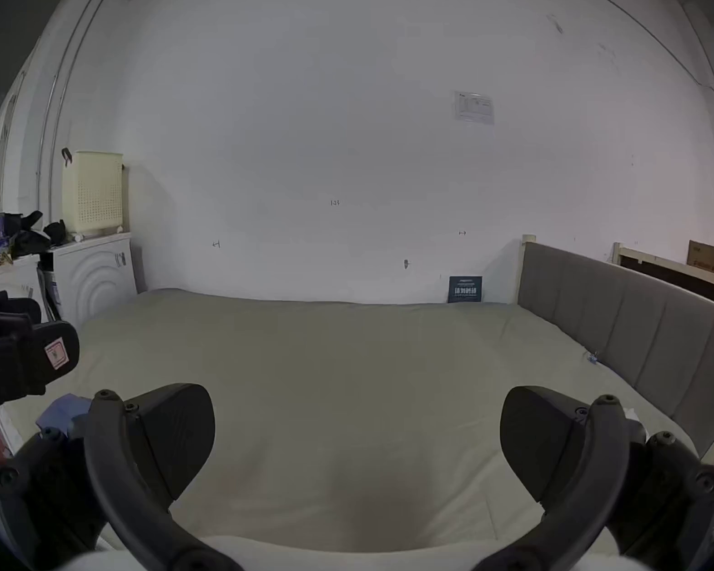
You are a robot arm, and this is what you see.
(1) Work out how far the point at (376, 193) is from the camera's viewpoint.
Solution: Looks like 111.3 centimetres.
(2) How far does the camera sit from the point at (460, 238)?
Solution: 114.7 centimetres from the camera.
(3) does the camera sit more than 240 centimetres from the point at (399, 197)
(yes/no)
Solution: no
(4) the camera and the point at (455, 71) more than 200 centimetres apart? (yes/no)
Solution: no
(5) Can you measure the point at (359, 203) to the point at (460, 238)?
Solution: Best guess: 50.3 centimetres.
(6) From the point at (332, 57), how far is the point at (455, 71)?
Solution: That's roughly 61.2 centimetres.
